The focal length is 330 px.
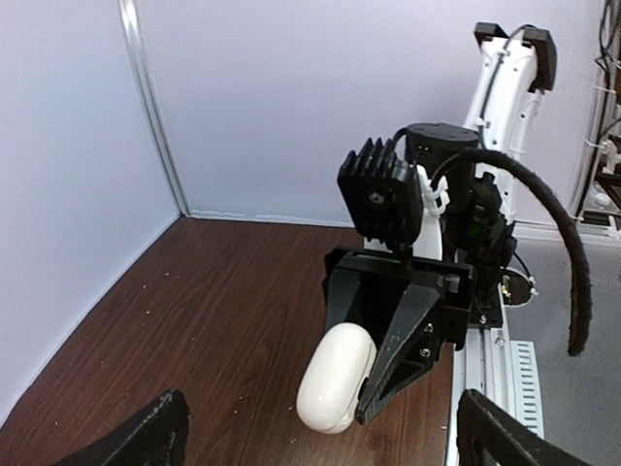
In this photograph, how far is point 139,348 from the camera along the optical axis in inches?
19.47

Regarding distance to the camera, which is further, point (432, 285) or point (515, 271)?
point (515, 271)

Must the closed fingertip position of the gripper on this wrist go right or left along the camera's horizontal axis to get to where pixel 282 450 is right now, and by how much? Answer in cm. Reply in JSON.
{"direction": "left", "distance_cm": 4.5}

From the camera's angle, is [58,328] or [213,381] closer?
[213,381]

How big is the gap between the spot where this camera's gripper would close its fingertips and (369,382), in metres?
0.056

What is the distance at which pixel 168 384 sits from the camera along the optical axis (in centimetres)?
43.2

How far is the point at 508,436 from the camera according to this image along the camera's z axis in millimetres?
61

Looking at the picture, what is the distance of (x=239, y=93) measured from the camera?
0.665 metres

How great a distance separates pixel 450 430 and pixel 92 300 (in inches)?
28.68

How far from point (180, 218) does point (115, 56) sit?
0.477 m

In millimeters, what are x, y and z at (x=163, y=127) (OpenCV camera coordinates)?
(-416, -308, 773)

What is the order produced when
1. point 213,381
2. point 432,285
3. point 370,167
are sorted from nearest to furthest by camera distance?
point 370,167
point 432,285
point 213,381

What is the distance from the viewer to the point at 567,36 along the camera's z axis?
15.36 inches

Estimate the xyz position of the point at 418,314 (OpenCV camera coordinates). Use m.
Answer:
(0.052, 0.037, 0.161)

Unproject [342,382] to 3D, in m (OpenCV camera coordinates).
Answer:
(0.010, 0.060, 0.132)

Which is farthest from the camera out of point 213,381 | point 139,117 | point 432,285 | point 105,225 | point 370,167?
point 139,117

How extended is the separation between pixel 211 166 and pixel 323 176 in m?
0.306

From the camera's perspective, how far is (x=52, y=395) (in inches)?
15.95

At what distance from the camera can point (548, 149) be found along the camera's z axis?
0.527 meters

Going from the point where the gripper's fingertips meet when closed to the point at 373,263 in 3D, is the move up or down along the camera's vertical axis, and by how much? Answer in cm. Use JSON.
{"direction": "up", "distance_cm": 4.0}

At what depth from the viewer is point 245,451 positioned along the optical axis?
344 millimetres

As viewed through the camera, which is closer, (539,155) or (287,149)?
(539,155)

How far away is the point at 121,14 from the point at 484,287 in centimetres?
98.9

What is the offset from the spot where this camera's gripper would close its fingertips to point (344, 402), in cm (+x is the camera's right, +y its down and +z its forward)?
(1.0, 1.6, 3.7)

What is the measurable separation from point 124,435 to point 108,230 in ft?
2.453

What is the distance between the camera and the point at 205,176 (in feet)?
2.723

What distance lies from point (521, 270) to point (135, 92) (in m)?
0.965
